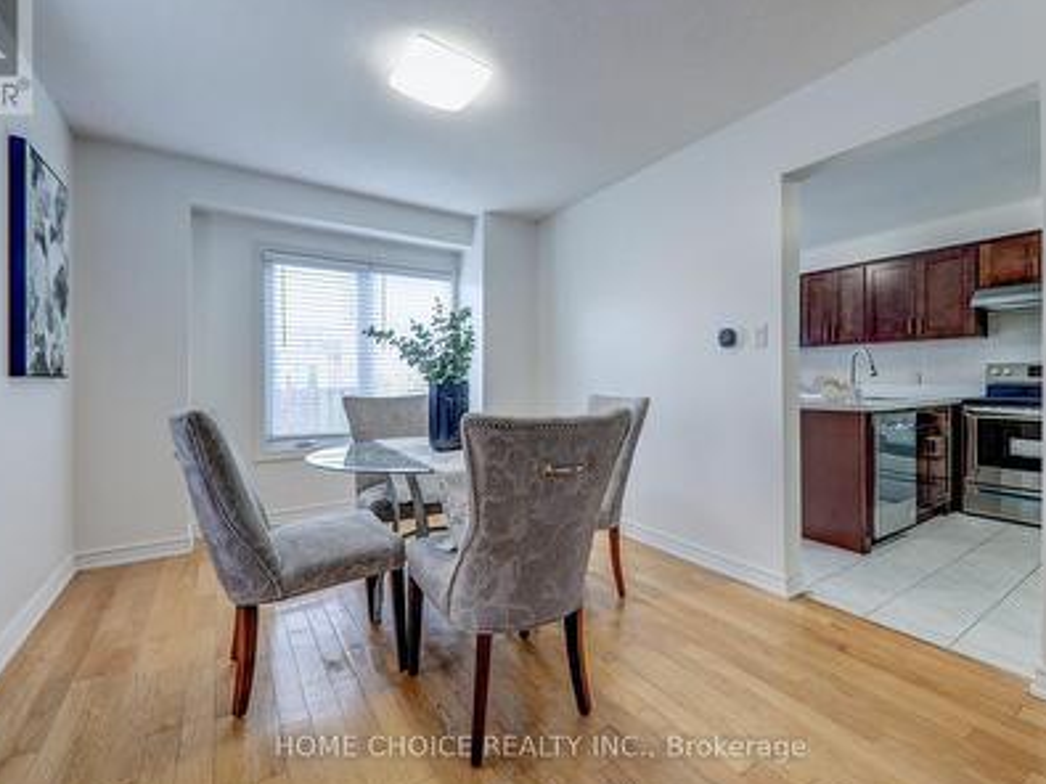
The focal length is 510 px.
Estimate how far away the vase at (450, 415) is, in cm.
234.8
